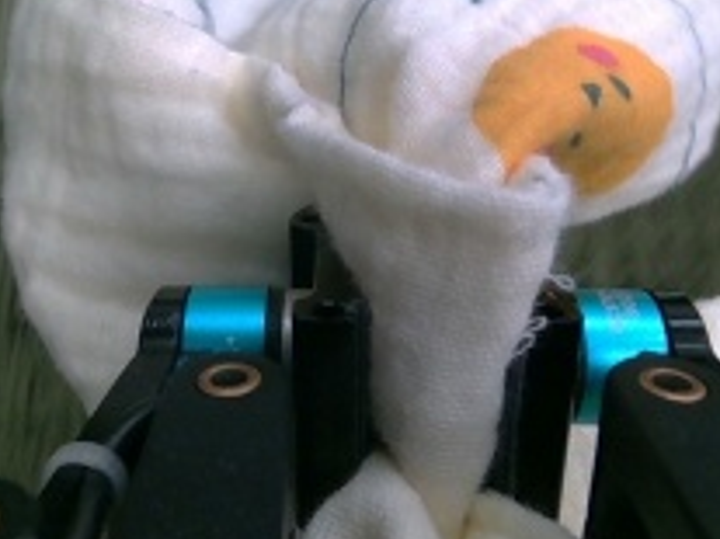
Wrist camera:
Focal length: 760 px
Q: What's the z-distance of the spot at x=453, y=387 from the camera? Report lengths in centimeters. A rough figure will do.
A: About 8 cm.
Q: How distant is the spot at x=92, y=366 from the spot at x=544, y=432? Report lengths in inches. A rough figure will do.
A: About 3 in.
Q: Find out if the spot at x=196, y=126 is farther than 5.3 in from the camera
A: No.
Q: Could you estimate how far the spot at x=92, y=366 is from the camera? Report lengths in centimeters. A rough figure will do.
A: About 12 cm.
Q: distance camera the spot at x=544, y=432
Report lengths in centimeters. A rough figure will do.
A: About 9 cm.
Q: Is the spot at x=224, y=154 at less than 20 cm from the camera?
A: Yes.
